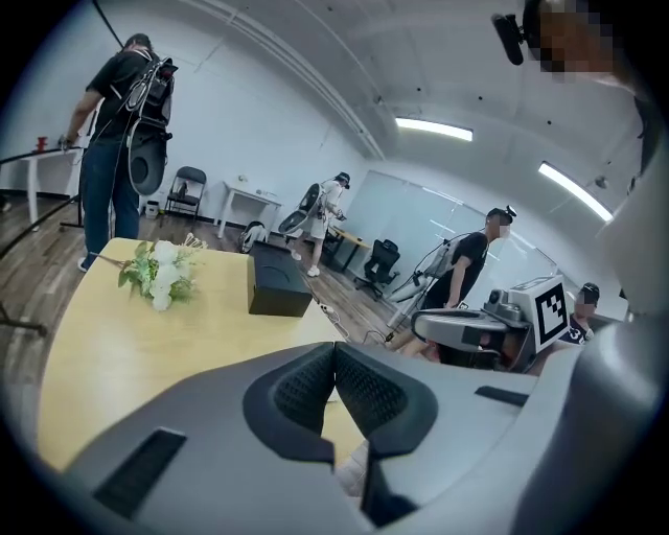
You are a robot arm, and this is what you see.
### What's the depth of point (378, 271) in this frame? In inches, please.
It's about 112.3 in away.

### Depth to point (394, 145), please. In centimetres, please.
Its depth is about 328.7 cm.

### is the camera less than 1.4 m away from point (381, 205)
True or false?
false

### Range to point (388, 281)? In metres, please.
About 3.054 m from the camera.

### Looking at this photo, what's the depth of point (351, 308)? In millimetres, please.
Roughly 2242 mm from the viewpoint.

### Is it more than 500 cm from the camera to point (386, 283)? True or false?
false

